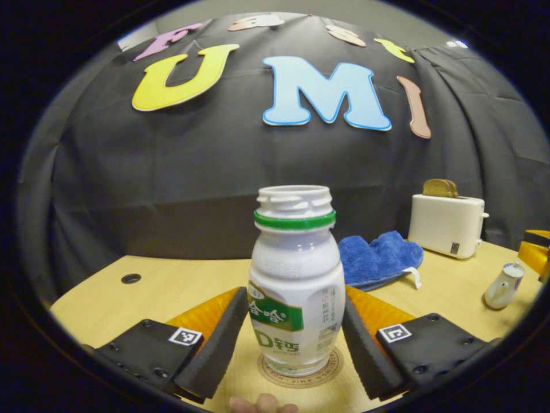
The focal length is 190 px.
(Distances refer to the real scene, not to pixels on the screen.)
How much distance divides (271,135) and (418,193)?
517mm

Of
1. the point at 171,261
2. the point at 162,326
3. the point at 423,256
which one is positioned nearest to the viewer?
the point at 162,326

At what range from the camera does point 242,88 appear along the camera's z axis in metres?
0.380

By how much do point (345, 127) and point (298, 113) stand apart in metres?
0.132

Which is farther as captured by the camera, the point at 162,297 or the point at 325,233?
the point at 162,297

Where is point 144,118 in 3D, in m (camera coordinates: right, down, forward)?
(-0.365, -0.277, 0.355)

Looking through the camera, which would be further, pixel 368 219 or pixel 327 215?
pixel 368 219

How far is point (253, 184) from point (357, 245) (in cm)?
28.3

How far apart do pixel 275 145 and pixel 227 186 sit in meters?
0.157

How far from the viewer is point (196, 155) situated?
393 millimetres

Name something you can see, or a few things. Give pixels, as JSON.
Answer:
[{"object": "water bottle", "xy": [297, 295]}, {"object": "coaster", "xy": [303, 382]}]

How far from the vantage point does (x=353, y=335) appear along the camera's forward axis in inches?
2.90

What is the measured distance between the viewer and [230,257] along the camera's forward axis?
45.1 centimetres

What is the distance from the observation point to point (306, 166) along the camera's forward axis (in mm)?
425

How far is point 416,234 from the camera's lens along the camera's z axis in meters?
0.419

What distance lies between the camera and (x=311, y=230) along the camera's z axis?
0.284 ft

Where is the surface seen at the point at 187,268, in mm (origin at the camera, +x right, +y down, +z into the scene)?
(-226, 177, 408)

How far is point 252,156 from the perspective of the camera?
409 mm
